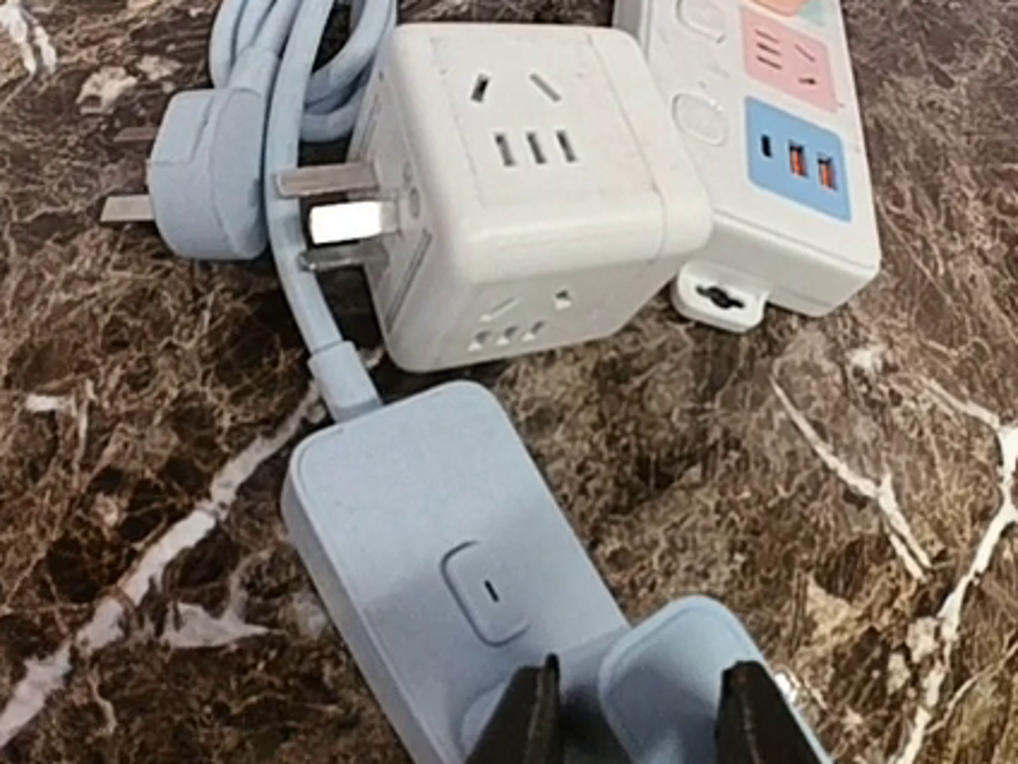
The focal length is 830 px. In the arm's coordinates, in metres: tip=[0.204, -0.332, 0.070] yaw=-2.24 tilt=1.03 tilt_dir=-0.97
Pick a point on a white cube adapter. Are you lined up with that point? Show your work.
White cube adapter: at (519, 191)
Going straight down, the gripper lands at: (644, 701)
Gap right in the image ≈ -0.015 m
Gap up in the image ≈ 0.083 m
Image right, in the arm's axes = (cos(yaw), sin(yaw)) = (cos(-2.24), sin(-2.24)) = (-0.620, -0.784)
Image up, in the arm's axes = (-sin(yaw), cos(yaw)) = (0.784, -0.620)
Move = gap right × image right + gap up × image up = -0.015 × (-0.620, -0.784) + 0.083 × (0.784, -0.620) = (0.074, -0.040) m
Goal = tip + move = (0.204, -0.332) + (0.074, -0.040) = (0.278, -0.372) m
Distance to move = √(0.074² + (-0.040)²) = 0.084 m
Lined up (within 0.02 m)? 0.084 ≥ 0.02, so no
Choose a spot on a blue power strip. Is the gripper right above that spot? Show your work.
Blue power strip: at (423, 563)
Going straight down, the gripper lands at: (644, 701)
Gap right in the image ≈ -0.019 m
Gap up in the image ≈ 0.023 m
Image right, in the arm's axes = (cos(yaw), sin(yaw)) = (cos(-2.24), sin(-2.24)) = (-0.620, -0.784)
Image up, in the arm's axes = (-sin(yaw), cos(yaw)) = (0.784, -0.620)
Move = gap right × image right + gap up × image up = -0.019 × (-0.620, -0.784) + 0.023 × (0.784, -0.620) = (0.030, 0.001) m
Goal = tip + move = (0.204, -0.332) + (0.030, 0.001) = (0.234, -0.331) m
Distance to move = √(0.030² + 0.001²) = 0.030 m
Lined up (within 0.02 m)? 0.030 ≥ 0.02, so no
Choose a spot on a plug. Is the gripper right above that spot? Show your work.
Plug: at (207, 178)
Going straight down, the gripper lands at: (644, 701)
Gap right in the image ≈ -0.072 m
Gap up in the image ≈ 0.089 m
Image right, in the arm's axes = (cos(yaw), sin(yaw)) = (cos(-2.24), sin(-2.24)) = (-0.620, -0.784)
Image up, in the arm's axes = (-sin(yaw), cos(yaw)) = (0.784, -0.620)
Move = gap right × image right + gap up × image up = -0.072 × (-0.620, -0.784) + 0.089 × (0.784, -0.620) = (0.114, 0.001) m
Goal = tip + move = (0.204, -0.332) + (0.114, 0.001) = (0.318, -0.331) m
Distance to move = √(0.114² + 0.001²) = 0.114 m
Lined up (within 0.02 m)? 0.114 ≥ 0.02, so no
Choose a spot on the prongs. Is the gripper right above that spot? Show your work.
Prongs: at (123, 205)
Going straight down, the gripper lands at: (644, 701)
Gap right in the image ≈ -0.093 m
Gap up in the image ≈ 0.091 m
Image right, in the arm's axes = (cos(yaw), sin(yaw)) = (cos(-2.24), sin(-2.24)) = (-0.620, -0.784)
Image up, in the arm's axes = (-sin(yaw), cos(yaw)) = (0.784, -0.620)
Move = gap right × image right + gap up × image up = -0.093 × (-0.620, -0.784) + 0.091 × (0.784, -0.620) = (0.129, 0.016) m
Goal = tip + move = (0.204, -0.332) + (0.129, 0.016) = (0.333, -0.316) m
Distance to move = √(0.129² + 0.016²) = 0.130 m
Lined up (within 0.02 m)? 0.130 ≥ 0.02, so no
